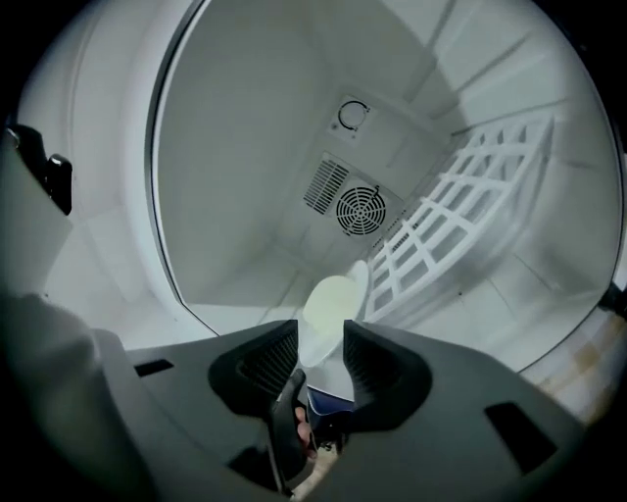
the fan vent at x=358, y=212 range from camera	9 inches
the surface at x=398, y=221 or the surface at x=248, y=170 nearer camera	the surface at x=248, y=170
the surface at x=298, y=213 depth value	11 inches
